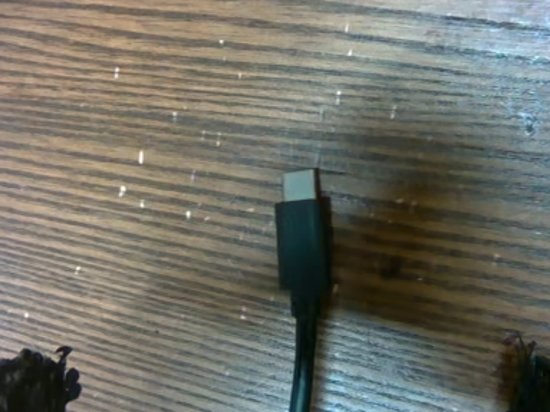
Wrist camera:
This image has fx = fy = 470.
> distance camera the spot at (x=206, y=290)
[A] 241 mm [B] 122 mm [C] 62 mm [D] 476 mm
B
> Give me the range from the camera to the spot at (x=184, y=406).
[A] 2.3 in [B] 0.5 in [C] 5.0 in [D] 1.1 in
C
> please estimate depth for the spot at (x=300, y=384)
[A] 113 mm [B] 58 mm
A
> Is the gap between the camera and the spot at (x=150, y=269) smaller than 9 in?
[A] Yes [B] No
A
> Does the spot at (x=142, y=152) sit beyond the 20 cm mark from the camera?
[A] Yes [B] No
B
